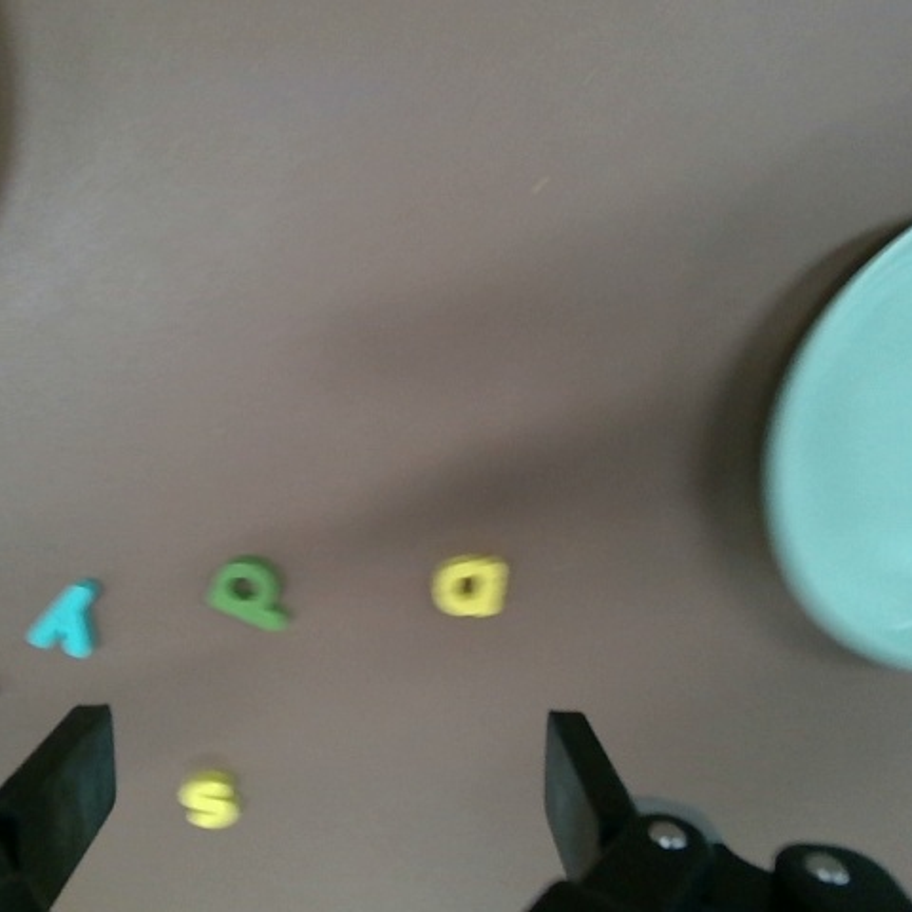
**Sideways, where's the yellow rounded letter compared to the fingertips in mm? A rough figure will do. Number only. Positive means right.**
48

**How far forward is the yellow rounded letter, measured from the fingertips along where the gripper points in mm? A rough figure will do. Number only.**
146

